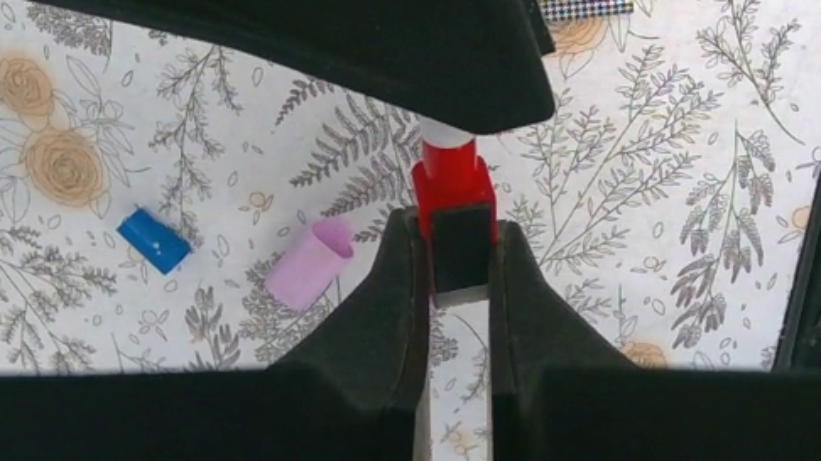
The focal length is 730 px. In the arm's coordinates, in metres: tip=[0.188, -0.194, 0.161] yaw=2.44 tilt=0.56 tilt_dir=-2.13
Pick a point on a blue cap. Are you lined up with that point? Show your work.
Blue cap: at (163, 247)
Where the gripper would land: (506, 62)
Error right in the image ≈ -0.156 m
Error up in the image ≈ -0.088 m
Image right, in the arm's axes = (cos(yaw), sin(yaw)) = (cos(2.44), sin(2.44)) = (-0.764, 0.645)
Image up, in the arm's axes = (-sin(yaw), cos(yaw)) = (-0.645, -0.764)
Move = error right * image right + error up * image up = -0.156 * (-0.764, 0.645) + (-0.088) * (-0.645, -0.764) = (0.176, -0.033) m
New position = tip + move = (0.188, -0.194) + (0.176, -0.033) = (0.364, -0.227) m
Distance to move = sqrt(0.176^2 + (-0.033)^2) = 0.179 m
Lined up (within 0.02 m)? 0.179 >= 0.02, so no
